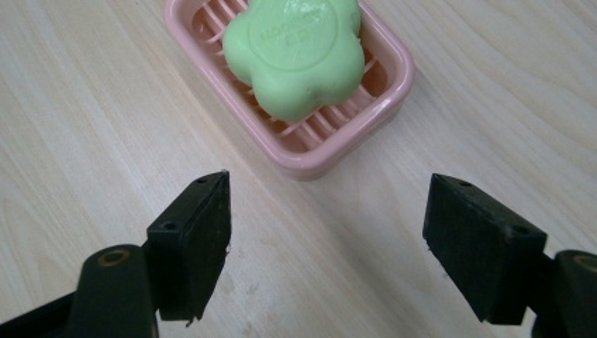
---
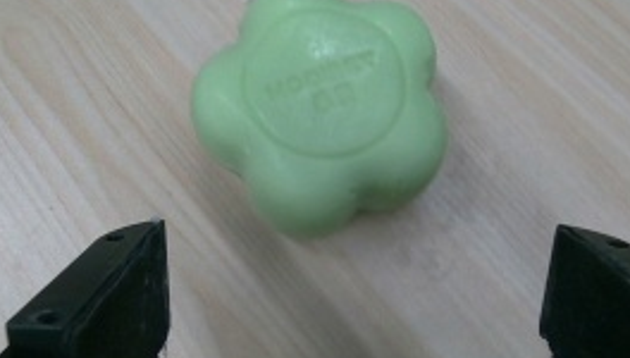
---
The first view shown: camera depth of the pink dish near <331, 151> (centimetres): 14
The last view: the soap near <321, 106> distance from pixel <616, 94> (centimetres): 11
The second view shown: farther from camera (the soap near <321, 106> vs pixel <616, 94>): pixel <616, 94>
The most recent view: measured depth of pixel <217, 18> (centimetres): 17
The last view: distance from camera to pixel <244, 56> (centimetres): 13
